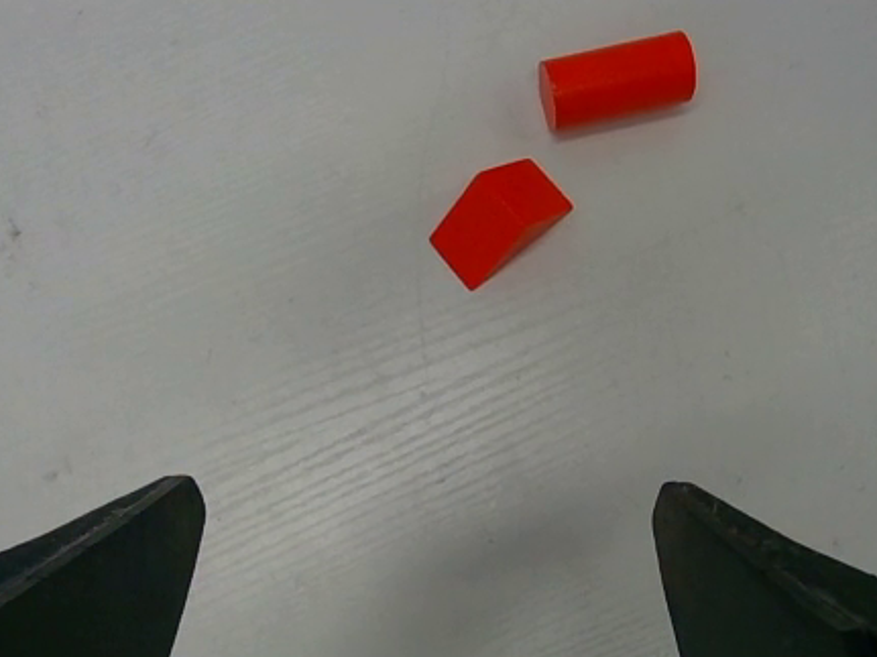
<question>If pixel rows were numbered from the bottom of the photo upward, which of the red wedge or the red cylinder at [619, 80] would sit on a lower-numbered row?
[a] the red cylinder
[b] the red wedge</question>
<answer>[b] the red wedge</answer>
<question>If this image is rotated 90 degrees counterclockwise, would the red cylinder at [619, 80] end up below or above the gripper?
[a] above
[b] below</question>
<answer>[a] above</answer>
<question>Would the red cylinder at [619, 80] survive a crop that discards everything to the right of the gripper?
[a] no
[b] yes</question>
<answer>[a] no</answer>
